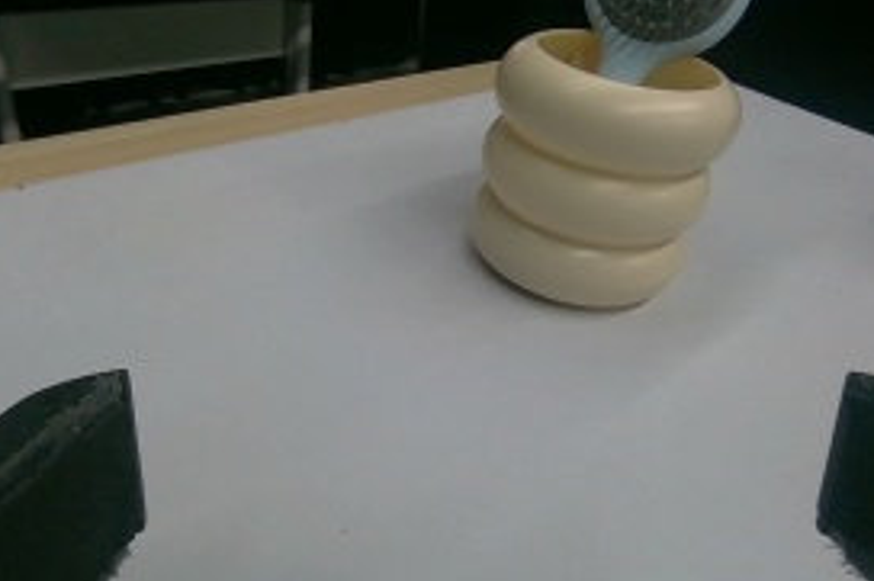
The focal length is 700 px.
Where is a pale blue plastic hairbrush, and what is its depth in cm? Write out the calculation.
Location: (666, 8)
Endpoints: (592, 24), (734, 24)
Size in pixels = 734 - 592 = 142 px
True size ~ 5.7 cm
Depth = focal length * true size / size in pixels = 700 * 5.7 / 142 = 28.1 cm
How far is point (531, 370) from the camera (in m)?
0.284
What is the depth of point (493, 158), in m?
0.307
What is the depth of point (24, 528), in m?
0.064
